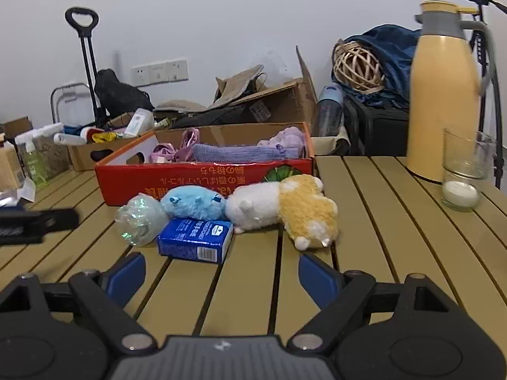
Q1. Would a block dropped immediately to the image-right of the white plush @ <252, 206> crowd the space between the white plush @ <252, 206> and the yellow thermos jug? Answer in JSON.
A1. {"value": "yes"}

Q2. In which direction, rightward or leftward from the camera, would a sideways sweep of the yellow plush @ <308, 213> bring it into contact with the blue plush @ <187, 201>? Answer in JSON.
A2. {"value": "leftward"}

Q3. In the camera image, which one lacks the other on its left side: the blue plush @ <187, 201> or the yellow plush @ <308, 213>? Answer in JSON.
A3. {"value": "the blue plush"}

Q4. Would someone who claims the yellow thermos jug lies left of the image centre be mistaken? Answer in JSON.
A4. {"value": "yes"}

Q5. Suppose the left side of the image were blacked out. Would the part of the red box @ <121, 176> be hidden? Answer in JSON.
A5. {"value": "yes"}

